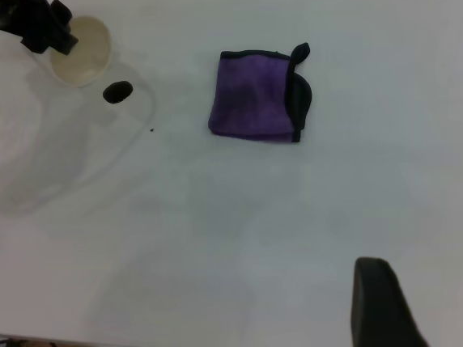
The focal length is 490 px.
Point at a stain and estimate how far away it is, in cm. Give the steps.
Pixel: (119, 90)
Endpoints: (107, 100), (129, 83)
Apparent size = sqrt((129 - 107)**2 + (100 - 83)**2) = 28 px
Physical size ~ 3.5 cm
Distance from the camera = focal length * physical size / apparent size = 490 * 3.5 / 28 = 61.2 cm
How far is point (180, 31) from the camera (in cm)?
66.4
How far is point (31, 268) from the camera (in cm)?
49.5
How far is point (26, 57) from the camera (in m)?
0.654
